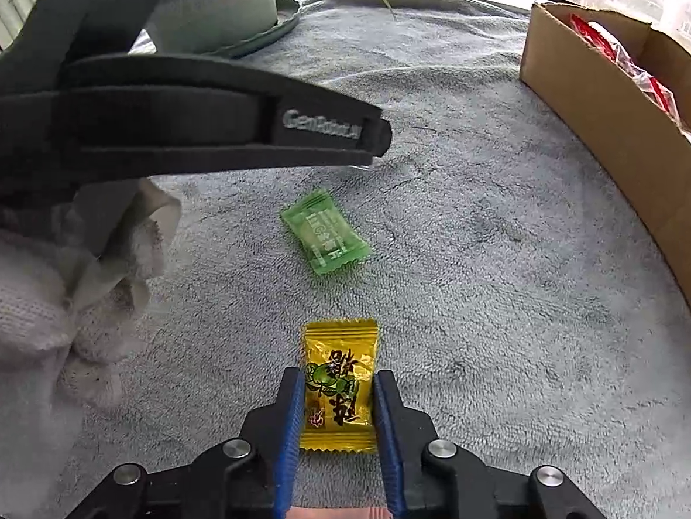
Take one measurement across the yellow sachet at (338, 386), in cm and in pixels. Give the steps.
Physical size ≈ 4.5 cm
Opposite edges: (338, 450), (340, 320)
Size in the image = √((340 - 338)² + (450 - 320)²) = 130 px
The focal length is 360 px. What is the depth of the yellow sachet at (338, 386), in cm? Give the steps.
Distance = focal length × physical size / size in the image = 360 × 4.5 / 130 = 12.5 cm
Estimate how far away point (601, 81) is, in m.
0.12
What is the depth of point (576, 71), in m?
0.14
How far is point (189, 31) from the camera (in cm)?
22.3
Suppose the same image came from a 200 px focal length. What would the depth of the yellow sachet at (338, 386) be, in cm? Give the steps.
Distance = focal length × physical size / size in the image = 200 × 4.5 / 130 = 6.9 cm
